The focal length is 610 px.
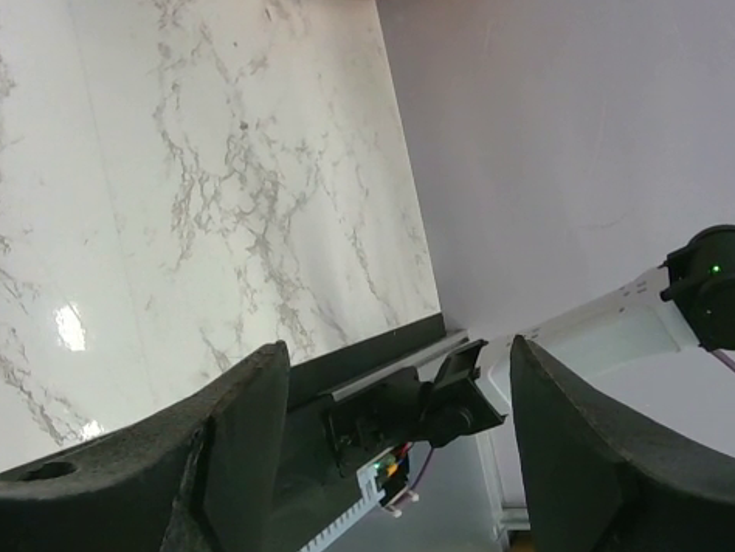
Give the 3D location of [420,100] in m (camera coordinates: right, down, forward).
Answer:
(0.081, -0.263, 0.907)

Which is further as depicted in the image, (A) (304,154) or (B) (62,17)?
(A) (304,154)

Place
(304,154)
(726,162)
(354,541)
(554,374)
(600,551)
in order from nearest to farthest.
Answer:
(600,551), (554,374), (354,541), (304,154), (726,162)

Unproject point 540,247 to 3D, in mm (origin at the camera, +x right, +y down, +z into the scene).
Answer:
(246, -41, 849)

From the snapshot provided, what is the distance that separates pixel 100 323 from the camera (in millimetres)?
410

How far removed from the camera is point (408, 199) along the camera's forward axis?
2.815 ft

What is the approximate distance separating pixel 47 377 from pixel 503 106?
685 mm

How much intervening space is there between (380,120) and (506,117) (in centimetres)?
18.1

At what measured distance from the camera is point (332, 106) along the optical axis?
0.724 m

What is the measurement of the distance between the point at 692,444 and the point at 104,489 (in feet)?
0.250

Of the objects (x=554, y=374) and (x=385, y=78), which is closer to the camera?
(x=554, y=374)

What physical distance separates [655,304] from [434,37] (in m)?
0.584

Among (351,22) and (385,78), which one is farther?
(385,78)

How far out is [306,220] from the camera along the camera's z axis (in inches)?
24.96

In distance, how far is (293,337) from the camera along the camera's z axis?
0.581 metres

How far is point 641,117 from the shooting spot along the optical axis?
0.771m

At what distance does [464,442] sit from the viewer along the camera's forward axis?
84.5 centimetres

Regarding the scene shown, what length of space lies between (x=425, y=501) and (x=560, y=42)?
625 millimetres

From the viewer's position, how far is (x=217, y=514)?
0.317 feet

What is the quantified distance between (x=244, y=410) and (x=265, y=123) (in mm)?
529

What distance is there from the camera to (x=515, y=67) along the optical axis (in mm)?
840

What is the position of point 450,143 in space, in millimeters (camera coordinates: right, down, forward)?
(123, -196, 893)

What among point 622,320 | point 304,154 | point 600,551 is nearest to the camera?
point 600,551
